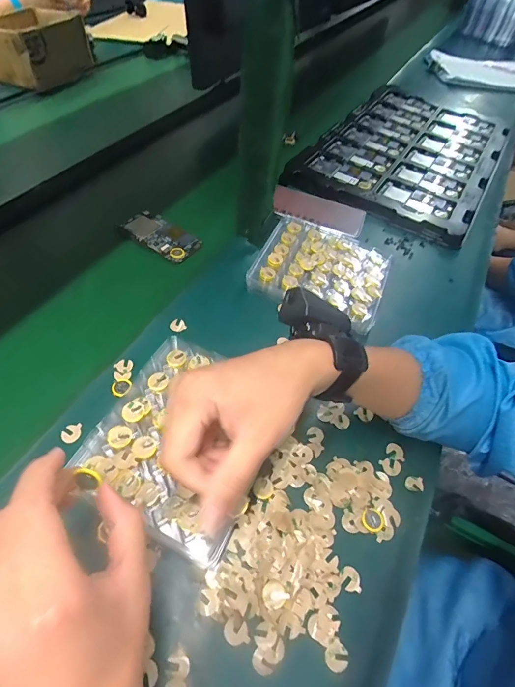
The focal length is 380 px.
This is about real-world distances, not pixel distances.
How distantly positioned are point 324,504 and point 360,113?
0.884 m

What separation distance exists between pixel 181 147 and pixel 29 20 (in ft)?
1.656

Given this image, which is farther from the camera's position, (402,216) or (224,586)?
(402,216)

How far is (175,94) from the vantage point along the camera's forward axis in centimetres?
108.4

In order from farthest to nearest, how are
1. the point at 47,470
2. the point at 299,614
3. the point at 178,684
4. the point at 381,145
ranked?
1. the point at 381,145
2. the point at 299,614
3. the point at 178,684
4. the point at 47,470

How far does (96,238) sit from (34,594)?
967 millimetres

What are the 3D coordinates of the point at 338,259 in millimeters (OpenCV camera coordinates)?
(110, -114, 519)

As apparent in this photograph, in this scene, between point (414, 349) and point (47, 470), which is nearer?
point (47, 470)

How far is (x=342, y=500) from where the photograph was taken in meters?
0.361

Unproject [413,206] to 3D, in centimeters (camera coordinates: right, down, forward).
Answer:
(26.7, -23.5, 65.2)

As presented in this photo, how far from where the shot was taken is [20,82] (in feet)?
2.718

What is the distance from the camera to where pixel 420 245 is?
61.2cm

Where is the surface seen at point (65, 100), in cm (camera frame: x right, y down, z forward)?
(-45.1, -56.9, 89.2)

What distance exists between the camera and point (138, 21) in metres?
1.137

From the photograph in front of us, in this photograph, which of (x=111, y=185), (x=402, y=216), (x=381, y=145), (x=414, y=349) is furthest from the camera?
(x=111, y=185)

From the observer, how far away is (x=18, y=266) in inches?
38.33

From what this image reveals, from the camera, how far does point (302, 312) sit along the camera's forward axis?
32.8cm

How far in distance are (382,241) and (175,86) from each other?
0.842 m

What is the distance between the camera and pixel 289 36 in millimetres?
368

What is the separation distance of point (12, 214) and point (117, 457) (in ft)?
2.808

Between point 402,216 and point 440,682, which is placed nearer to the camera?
point 440,682

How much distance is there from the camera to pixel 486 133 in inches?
33.87

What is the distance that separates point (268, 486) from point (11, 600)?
23.0 centimetres
